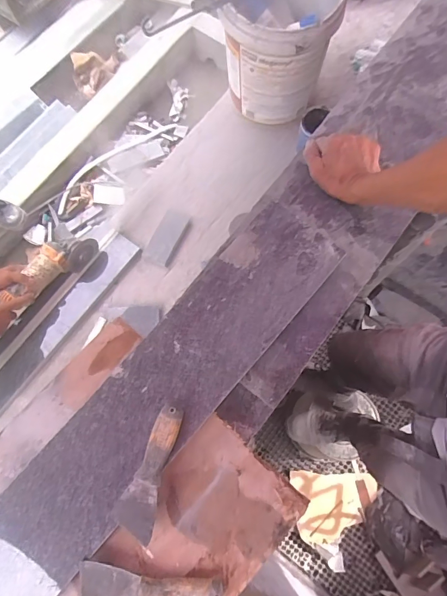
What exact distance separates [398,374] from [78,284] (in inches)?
35.48

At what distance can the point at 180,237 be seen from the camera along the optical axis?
1.13 metres

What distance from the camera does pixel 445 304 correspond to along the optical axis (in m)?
1.61

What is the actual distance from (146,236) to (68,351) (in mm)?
389

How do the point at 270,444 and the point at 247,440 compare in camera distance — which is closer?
the point at 247,440

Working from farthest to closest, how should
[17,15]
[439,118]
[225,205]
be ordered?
1. [17,15]
2. [225,205]
3. [439,118]

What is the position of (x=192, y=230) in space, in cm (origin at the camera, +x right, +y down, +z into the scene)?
(-9.2, -19.8, 114.3)

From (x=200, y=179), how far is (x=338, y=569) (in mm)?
1588

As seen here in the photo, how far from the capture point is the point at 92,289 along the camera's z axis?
1098 millimetres

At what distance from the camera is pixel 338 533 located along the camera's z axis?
4.860 ft

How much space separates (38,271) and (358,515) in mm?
1535

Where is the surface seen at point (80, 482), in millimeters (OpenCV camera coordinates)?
(-190, 247, 486)

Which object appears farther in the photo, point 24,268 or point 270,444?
point 270,444

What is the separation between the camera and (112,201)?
6.846ft

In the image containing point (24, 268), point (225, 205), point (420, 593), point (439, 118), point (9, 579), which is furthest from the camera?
point (420, 593)

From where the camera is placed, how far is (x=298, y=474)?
158.6 cm

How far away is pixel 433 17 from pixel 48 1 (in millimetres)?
2260

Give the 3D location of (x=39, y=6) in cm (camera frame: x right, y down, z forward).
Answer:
(-98.4, -155.9, 220.6)

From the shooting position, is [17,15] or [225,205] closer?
[225,205]

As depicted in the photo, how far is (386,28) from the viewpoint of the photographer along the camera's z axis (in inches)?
53.71

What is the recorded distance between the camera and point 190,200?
45.48 inches

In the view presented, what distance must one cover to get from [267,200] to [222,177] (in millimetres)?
582

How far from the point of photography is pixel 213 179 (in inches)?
46.59
